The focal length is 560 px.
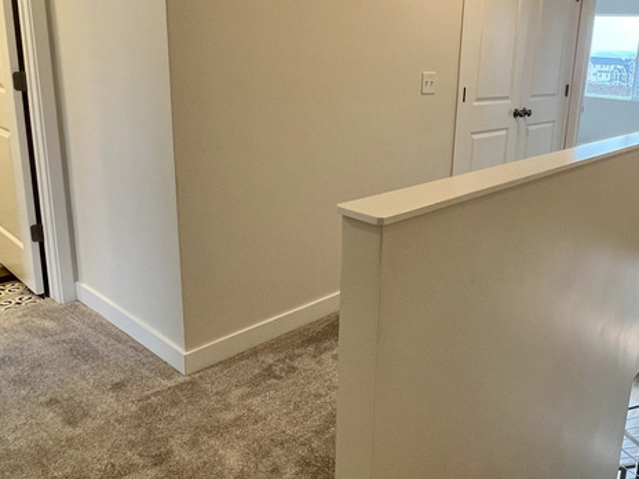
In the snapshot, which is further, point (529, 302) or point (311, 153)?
point (311, 153)

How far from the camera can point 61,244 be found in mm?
2945

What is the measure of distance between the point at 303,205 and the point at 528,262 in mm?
1168

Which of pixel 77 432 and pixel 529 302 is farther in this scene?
pixel 77 432

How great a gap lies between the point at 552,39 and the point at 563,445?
2.80 meters

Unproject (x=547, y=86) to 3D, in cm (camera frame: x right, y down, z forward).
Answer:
(171, -115, 382)

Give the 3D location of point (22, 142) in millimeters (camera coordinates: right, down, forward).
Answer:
(-1317, -469, 2859)

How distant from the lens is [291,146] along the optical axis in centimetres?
242

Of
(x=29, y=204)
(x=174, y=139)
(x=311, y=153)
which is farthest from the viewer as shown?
(x=29, y=204)

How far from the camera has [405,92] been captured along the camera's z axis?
2796mm

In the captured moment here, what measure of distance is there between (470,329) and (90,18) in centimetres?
193

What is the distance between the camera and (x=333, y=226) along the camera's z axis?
271 cm

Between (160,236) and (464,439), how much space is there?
4.45ft

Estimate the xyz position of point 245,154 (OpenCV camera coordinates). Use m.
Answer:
(-0.26, -0.35, 2.30)

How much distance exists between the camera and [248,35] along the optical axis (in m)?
2.15

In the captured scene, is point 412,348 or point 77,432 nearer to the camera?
point 412,348

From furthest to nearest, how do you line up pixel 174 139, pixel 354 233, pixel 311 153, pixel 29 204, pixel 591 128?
pixel 591 128, pixel 29 204, pixel 311 153, pixel 174 139, pixel 354 233

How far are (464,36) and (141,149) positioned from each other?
6.02 ft

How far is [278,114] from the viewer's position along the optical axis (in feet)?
7.67

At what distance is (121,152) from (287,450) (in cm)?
132

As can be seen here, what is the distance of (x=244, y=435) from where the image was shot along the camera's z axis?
204 centimetres

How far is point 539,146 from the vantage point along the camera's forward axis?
3.95 meters

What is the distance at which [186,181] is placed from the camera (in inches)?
85.1
